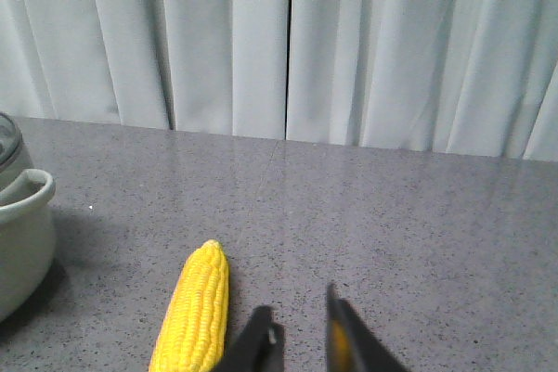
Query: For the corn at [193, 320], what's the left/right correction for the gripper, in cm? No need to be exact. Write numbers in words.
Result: left: eight centimetres
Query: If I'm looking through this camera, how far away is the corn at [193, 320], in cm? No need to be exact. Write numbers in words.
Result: thirty-four centimetres
